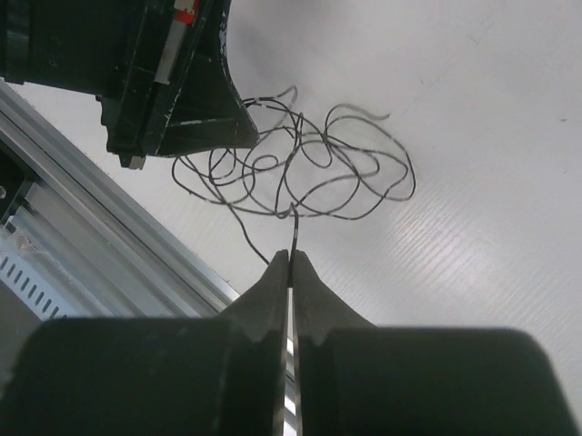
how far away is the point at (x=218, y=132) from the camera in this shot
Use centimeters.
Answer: 21.8 cm from the camera.
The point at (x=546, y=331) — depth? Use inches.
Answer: Close to 10.1 in.
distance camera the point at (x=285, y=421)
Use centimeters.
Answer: Its depth is about 30.4 cm.
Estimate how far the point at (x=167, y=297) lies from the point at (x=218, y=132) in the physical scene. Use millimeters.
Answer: I get 176 mm.
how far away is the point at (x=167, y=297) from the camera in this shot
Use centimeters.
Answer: Estimated at 32.2 cm.
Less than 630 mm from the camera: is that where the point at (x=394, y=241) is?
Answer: yep
